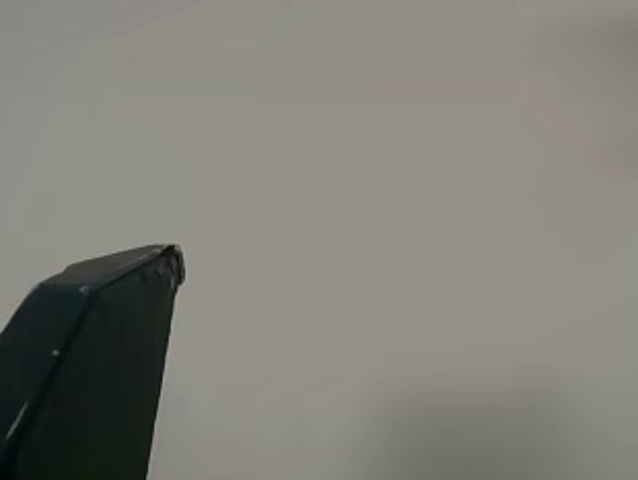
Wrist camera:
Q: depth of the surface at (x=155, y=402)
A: 9 cm, roughly.
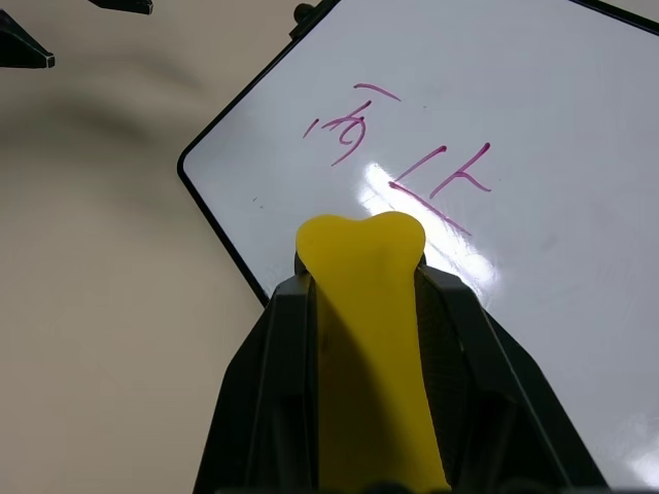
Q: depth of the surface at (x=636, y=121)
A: 15 cm, roughly.
